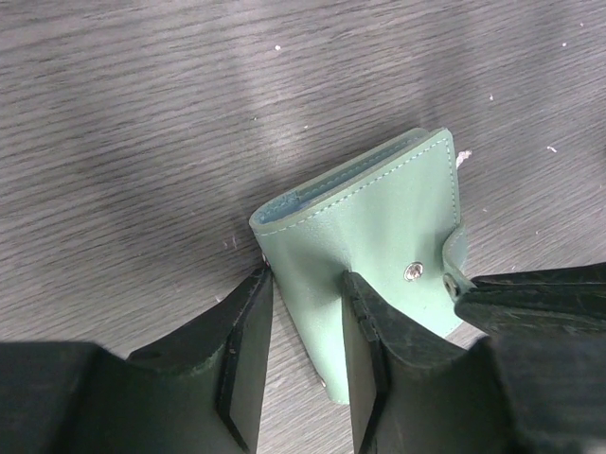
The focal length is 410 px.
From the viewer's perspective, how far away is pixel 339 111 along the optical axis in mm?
137

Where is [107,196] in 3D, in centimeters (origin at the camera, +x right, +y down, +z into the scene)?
(-5.4, -0.9, 11.4)

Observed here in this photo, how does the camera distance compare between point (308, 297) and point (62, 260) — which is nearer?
point (62, 260)

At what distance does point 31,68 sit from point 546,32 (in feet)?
0.61

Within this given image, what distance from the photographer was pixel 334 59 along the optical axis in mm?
129

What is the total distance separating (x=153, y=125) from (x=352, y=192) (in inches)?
2.46

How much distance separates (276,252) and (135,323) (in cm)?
5.2

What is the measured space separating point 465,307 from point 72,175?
0.434ft

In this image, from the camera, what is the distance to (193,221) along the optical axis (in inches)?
5.10

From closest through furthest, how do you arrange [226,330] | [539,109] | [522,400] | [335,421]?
[522,400], [226,330], [539,109], [335,421]

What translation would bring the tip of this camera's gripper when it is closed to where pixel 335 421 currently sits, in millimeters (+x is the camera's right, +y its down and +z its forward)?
(17, 84, 66)

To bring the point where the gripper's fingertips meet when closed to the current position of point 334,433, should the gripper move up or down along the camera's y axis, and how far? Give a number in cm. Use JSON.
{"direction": "down", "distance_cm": 9.3}

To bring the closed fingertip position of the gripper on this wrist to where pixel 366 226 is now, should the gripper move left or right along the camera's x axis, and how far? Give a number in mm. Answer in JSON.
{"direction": "right", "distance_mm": 22}

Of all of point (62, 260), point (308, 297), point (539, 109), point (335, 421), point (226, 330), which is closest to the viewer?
point (226, 330)

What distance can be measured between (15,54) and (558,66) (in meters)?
0.20

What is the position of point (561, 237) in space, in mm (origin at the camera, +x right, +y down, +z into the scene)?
(161, 7, 249)

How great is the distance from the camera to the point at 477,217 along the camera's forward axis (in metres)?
0.20

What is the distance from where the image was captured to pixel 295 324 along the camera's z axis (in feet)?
0.52

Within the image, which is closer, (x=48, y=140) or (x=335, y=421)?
(x=48, y=140)

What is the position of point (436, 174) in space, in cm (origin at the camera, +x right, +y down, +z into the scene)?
(4.8, -1.9, 14.7)

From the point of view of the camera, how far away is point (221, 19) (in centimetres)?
10.9

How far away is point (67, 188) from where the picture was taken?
4.28 inches

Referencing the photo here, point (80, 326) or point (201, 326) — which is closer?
point (201, 326)

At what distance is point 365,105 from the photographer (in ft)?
0.46

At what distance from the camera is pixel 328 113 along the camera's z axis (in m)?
0.14

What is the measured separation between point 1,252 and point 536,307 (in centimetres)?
15.6

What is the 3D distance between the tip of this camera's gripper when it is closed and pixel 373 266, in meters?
0.03
